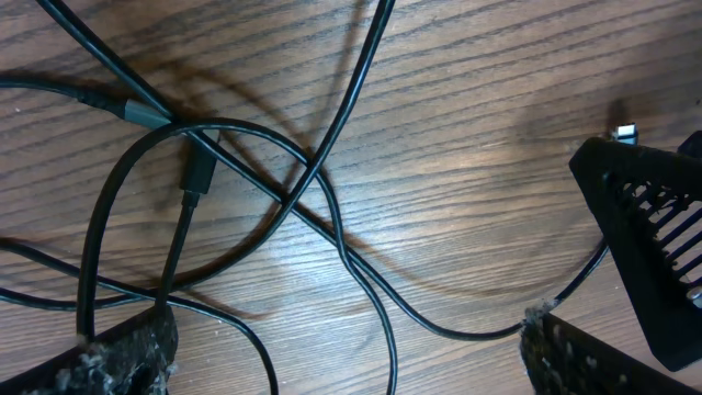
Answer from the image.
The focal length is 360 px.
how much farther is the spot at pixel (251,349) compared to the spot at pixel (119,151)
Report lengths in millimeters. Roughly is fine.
82
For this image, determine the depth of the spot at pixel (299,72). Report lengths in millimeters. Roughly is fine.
148
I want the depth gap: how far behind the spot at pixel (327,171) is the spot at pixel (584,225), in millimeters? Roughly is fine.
52
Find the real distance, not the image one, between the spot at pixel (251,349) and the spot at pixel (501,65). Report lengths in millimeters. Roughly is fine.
221
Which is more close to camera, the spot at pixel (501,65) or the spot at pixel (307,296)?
spot at pixel (501,65)
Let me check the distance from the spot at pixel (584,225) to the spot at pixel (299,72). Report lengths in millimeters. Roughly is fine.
200
